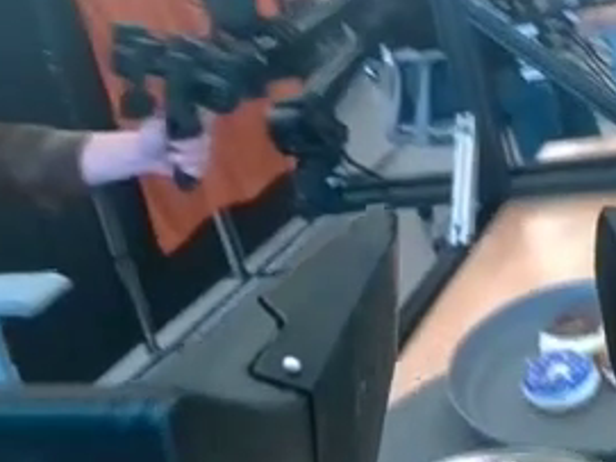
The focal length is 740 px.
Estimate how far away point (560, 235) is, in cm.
73.4
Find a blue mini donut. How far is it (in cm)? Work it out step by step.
Pixel: (564, 381)
Edge pixels: (523, 381), (598, 381)
Apparent size = 598 − 523 = 75 px
Physical size ≈ 4.8 cm
Distance = focal length × physical size / apparent size = 740 × 4.8 / 75 = 47.4 cm
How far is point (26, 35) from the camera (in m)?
2.019
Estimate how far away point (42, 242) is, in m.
2.018
